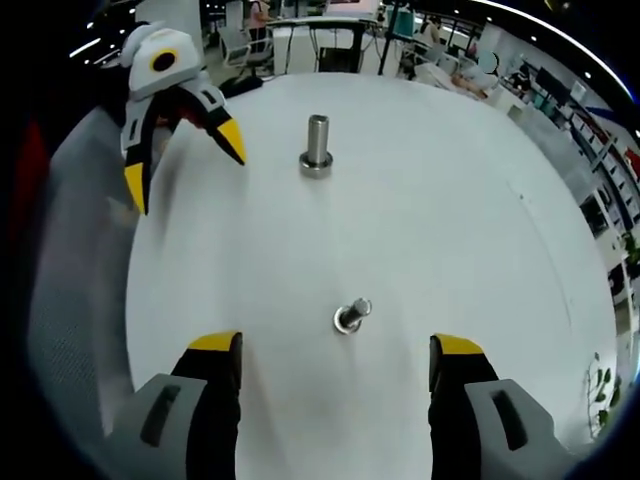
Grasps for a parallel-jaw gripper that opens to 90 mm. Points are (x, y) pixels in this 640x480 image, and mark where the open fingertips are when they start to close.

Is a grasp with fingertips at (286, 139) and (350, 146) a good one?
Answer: Yes

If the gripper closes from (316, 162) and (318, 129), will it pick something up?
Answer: Yes

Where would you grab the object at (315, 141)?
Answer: [[295, 136], [341, 153]]

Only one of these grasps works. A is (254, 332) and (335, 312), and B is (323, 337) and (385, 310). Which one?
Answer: B

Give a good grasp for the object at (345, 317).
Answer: [[313, 330], [387, 300]]

